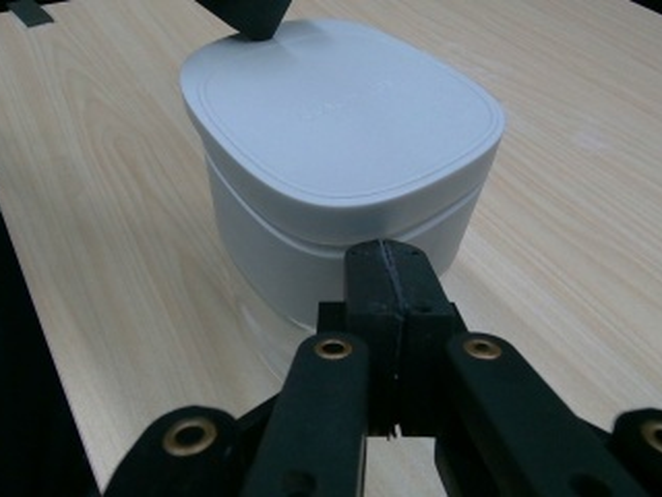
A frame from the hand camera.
The 3D distance between the rounded lid at (340,125) and the point at (358,21) comes to 336 millimeters.
The 3D distance between the point at (321,396) and the point at (255,299) comes to 158 millimeters.
The 3D distance between the point at (56,71) and the point at (307,166) comes to 312 millimeters.
The 3D distance between the point at (189,123) and the point at (425,150) comes to 226 millimeters.
The range from the camera to the point at (307,166) is 102 millimeters.
The range from the camera to the point at (255,299) is 214 millimeters.
